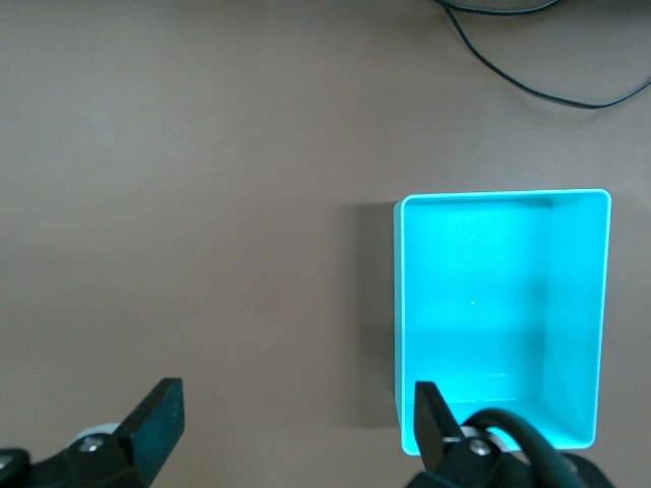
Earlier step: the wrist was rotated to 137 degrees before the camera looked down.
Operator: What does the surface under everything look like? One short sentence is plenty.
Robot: It is a plain, smooth, greyish-brown surface.
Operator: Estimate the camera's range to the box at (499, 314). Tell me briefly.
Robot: Roughly 55.4 cm.
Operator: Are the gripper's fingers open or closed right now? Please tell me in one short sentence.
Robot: The gripper is open, with its two black fingers spread wide apart.
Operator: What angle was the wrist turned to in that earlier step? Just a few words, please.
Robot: 137 degrees
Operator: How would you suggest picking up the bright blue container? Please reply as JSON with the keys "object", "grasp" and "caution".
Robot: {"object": "blue container", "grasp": "pinch one side wall at the rim, with one finger inside and one outside", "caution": "squeeze gently so the wall does not bend, and lift slowly to keep it level"}
